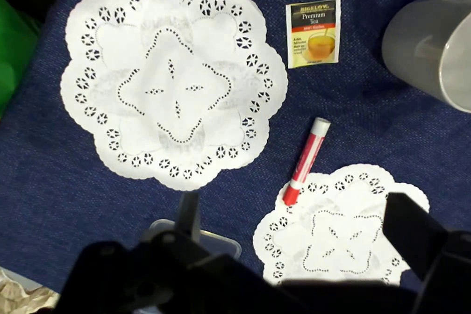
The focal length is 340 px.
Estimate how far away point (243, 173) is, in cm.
42.9
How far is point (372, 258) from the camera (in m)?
0.50
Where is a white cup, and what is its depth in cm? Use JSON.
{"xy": [453, 37], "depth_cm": 26.1}
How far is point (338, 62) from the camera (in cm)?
37.6
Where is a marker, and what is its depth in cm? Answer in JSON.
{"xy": [320, 128], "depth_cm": 39.2}
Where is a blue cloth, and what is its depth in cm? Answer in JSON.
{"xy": [42, 203], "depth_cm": 44.0}
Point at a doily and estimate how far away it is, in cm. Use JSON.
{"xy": [174, 84], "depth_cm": 37.8}
